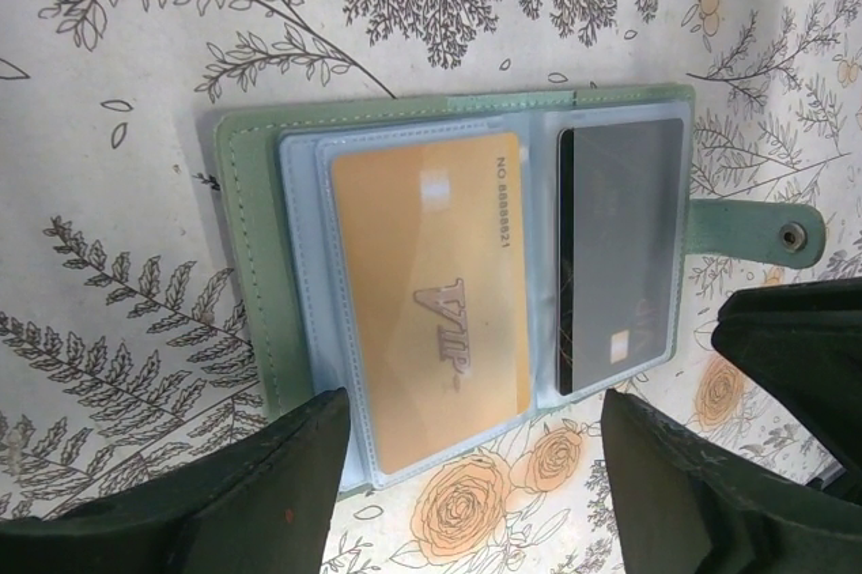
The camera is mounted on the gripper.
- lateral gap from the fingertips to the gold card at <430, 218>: left 1.2 centimeters
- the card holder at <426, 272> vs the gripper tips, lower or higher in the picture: higher
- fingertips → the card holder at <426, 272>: 3.7 centimeters
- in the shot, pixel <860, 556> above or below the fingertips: below
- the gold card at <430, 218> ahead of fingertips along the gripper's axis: 3.4 centimeters
